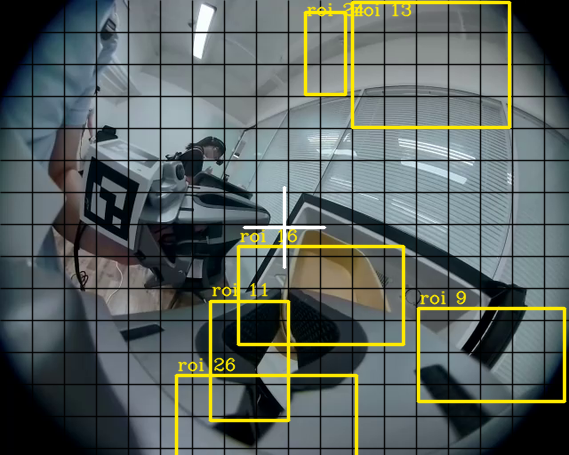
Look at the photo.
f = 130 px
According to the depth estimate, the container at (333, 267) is 7.2 inches from the camera.
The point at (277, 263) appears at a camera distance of 13.2 inches.
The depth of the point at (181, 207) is 4.3 inches.
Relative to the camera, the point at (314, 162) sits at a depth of 41.0 inches.
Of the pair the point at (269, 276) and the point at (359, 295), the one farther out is the point at (269, 276).
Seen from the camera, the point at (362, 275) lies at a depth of 6.4 inches.
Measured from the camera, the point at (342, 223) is 9.5 inches away.
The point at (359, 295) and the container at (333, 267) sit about 2.0 inches from each other.
